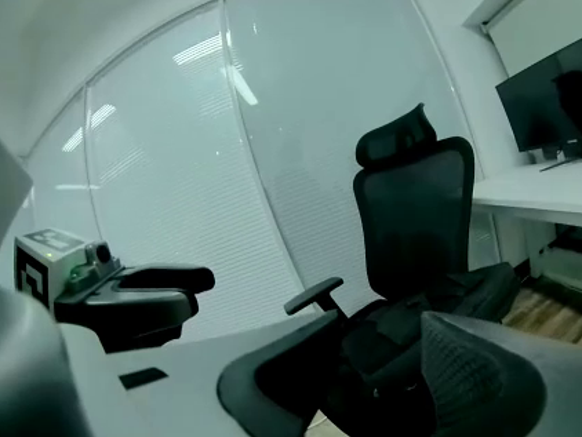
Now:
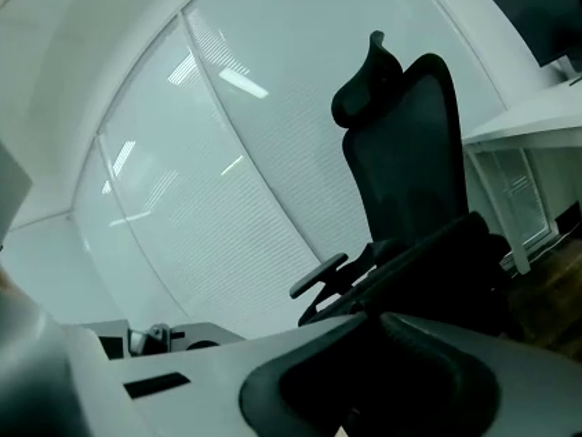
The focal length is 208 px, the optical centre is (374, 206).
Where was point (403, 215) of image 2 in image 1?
[404, 252]
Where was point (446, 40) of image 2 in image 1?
[447, 109]
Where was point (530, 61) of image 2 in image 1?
[508, 142]
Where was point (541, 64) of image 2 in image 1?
[521, 149]
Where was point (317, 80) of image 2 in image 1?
[338, 115]
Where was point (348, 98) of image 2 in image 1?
[374, 144]
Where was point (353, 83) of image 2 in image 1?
[382, 133]
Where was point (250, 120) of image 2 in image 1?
[264, 131]
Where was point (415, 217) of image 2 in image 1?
[416, 254]
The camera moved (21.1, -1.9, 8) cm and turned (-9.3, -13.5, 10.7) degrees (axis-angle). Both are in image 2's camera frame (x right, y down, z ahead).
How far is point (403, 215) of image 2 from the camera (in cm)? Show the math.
In image 1: (404, 252)
Lens distortion: small
With the camera's turn undone = (404, 252) rotated by (9.3, 13.5, -10.7) degrees = (461, 208)
Parallax in x = 461 − 403 = 58 px
Pixels from centre = 461 − 374 = 87 px
Depth = (focal length × move right − pixels from centre × move ahead) / parallax = (208 × 21.1 − 87 × 8) / 58 = (4388.8 − 696) / 58 = 3692.8 / 58 = 63.7 cm
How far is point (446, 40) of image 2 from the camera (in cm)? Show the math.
In image 1: (447, 109)
Lens distortion: too large to triangulate
Depth by eye ≈ 82.4 cm
